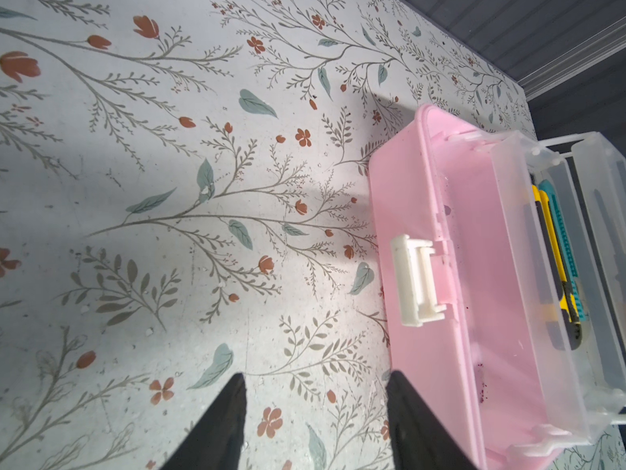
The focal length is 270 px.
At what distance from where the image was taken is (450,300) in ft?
0.590

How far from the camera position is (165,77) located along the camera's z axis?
0.181m

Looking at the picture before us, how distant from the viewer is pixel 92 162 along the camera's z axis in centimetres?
15.0

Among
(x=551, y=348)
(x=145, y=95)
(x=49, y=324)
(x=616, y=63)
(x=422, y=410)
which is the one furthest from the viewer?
(x=616, y=63)

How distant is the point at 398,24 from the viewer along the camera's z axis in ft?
1.185

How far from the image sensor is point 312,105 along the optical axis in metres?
0.247

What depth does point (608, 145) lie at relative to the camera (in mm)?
260

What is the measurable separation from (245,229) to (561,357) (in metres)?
0.253

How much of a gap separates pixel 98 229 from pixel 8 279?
3.9 cm

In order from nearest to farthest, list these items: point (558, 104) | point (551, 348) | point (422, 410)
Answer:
point (422, 410)
point (551, 348)
point (558, 104)

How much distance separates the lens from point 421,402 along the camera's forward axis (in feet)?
0.258

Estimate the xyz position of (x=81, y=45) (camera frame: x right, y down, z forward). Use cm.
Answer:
(-13.6, -10.4, 15.9)

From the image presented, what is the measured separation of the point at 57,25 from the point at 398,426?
25.1 centimetres

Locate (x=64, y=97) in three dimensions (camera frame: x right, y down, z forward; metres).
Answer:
(-0.138, -0.071, 0.150)

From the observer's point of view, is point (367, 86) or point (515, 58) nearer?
point (367, 86)

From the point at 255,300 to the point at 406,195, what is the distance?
0.139 m

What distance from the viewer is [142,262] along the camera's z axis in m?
0.153

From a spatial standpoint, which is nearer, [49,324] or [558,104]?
[49,324]

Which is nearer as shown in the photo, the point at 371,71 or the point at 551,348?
the point at 551,348

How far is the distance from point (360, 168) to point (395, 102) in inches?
4.54

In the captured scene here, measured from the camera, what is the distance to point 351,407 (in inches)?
8.01

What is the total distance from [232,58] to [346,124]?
0.114 metres

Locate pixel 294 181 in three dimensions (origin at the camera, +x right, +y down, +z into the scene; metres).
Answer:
(-0.015, -0.041, 0.219)
